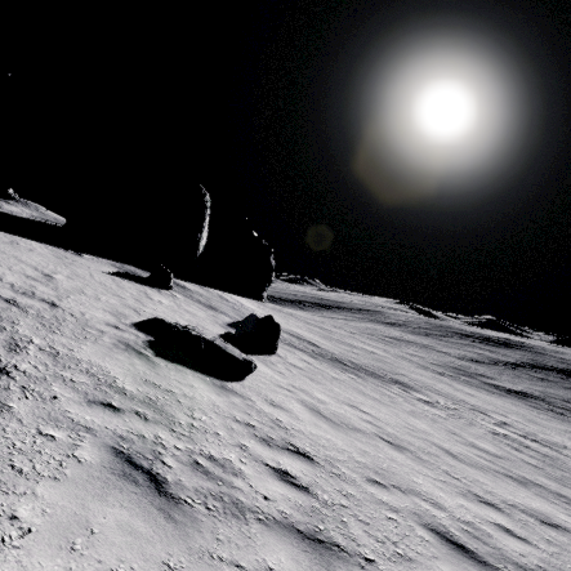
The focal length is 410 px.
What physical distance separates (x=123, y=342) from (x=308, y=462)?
164 inches

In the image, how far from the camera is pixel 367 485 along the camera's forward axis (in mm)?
6217

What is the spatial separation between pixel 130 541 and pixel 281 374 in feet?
29.6

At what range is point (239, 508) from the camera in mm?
4043

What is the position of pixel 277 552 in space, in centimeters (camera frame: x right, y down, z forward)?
(-7, 231, 364)

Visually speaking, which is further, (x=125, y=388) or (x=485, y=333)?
(x=485, y=333)

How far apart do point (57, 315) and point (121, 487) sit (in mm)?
5352

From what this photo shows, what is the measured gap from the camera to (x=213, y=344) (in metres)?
9.38

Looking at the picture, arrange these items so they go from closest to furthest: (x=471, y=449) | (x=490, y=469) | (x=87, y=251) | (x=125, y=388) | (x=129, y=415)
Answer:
(x=129, y=415) → (x=125, y=388) → (x=490, y=469) → (x=471, y=449) → (x=87, y=251)

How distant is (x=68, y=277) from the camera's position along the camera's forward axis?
40.0ft

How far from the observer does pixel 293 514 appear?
14.4 ft

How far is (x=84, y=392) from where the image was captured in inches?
199

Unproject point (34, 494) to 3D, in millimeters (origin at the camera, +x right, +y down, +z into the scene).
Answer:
(-1830, 1522, 3052)

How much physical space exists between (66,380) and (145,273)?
17323 mm

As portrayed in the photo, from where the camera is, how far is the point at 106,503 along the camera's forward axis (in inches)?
129

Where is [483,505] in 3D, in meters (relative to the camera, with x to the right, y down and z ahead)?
(3.57, 3.96, 7.54)

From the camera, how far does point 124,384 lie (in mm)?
5841

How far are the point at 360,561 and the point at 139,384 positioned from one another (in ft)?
12.2

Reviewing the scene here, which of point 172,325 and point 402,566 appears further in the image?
point 172,325

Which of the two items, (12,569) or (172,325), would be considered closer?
(12,569)

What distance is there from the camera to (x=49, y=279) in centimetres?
1087

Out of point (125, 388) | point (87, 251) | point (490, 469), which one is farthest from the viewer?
point (87, 251)

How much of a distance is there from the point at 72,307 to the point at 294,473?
620 centimetres
